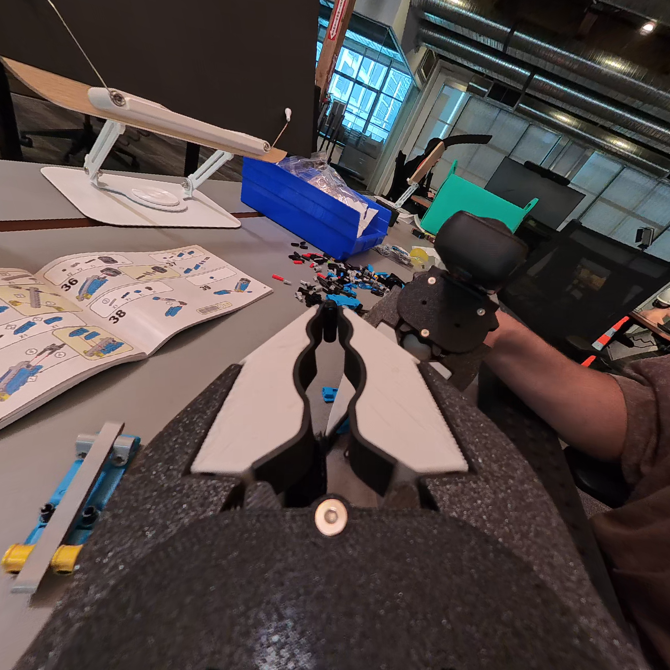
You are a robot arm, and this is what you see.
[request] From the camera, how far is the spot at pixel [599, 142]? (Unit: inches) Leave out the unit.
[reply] 182.6
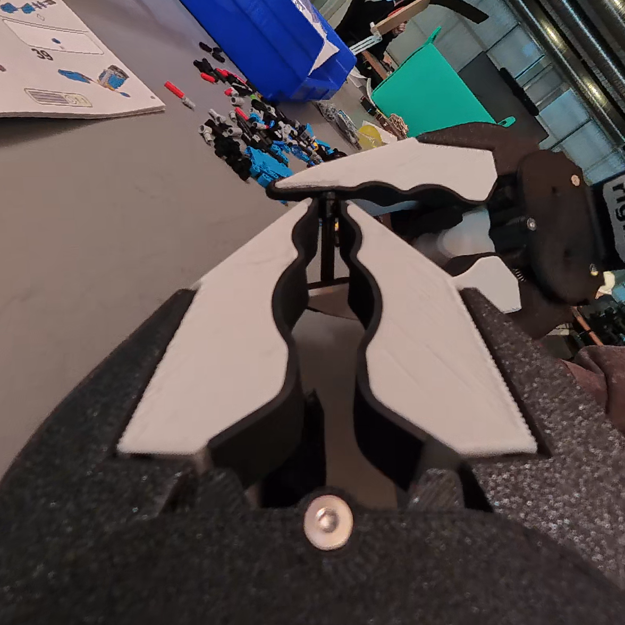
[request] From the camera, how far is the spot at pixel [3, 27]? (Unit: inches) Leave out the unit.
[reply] 8.6
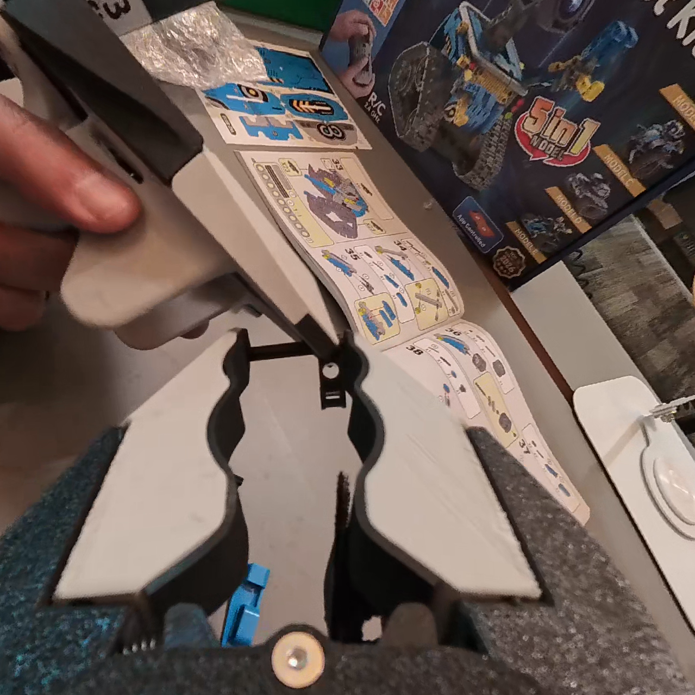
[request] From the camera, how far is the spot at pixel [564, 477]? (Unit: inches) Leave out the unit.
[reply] 14.0
